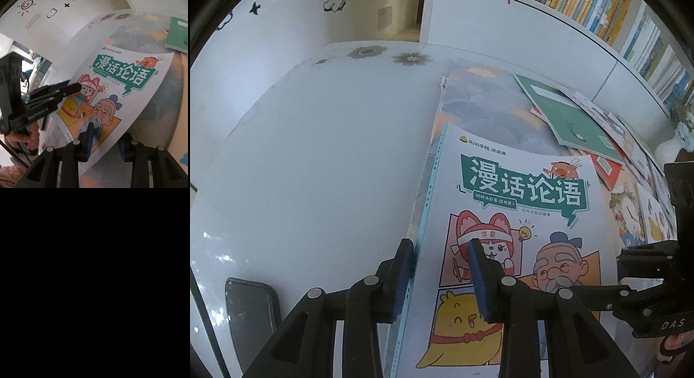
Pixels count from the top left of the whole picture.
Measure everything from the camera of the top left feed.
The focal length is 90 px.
The depth of point (79, 62) is 23.8 centimeters.
The distance from the camera to point (127, 127) comes out to 9.2 centimeters.
Between point (67, 103) and point (152, 146), the one more in the foreground is point (152, 146).
The camera sees point (107, 159) at a depth of 9.8 centimeters.
The distance from the camera to point (127, 119) is 9.8 centimeters.
The distance from the camera to point (160, 94) is 8.7 centimeters.
